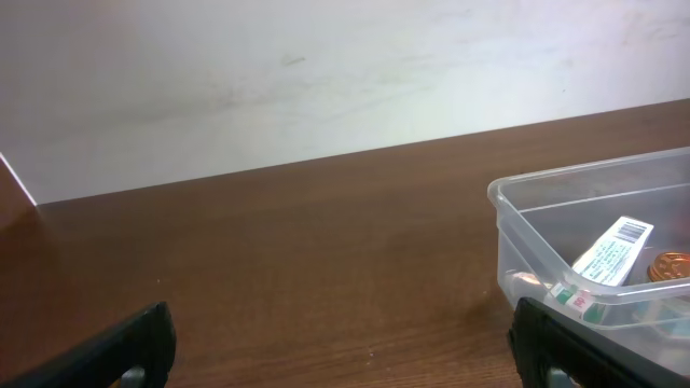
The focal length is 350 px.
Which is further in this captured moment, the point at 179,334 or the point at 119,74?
the point at 119,74

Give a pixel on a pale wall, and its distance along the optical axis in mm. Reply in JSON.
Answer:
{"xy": [322, 74], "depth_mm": 550}

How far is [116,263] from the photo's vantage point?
1.408 feet

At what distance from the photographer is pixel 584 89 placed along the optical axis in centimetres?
59.8

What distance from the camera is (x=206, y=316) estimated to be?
33.5 cm

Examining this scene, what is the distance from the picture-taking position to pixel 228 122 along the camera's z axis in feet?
1.883

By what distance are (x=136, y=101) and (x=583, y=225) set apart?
24.19 inches

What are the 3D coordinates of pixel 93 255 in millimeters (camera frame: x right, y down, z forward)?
(-329, 79, 451)

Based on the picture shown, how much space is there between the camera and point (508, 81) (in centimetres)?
57.9

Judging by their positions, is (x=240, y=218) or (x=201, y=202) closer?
(x=240, y=218)

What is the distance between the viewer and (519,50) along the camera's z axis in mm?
557

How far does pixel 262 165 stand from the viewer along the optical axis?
2.024 ft

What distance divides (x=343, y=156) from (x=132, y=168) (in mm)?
365

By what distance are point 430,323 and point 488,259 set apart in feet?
0.331

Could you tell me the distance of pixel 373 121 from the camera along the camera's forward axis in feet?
1.951

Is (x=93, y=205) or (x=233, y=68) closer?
(x=233, y=68)

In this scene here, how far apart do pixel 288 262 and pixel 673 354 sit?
31.8cm

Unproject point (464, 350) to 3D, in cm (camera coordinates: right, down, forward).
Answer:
(9.1, 12.0, 26.7)
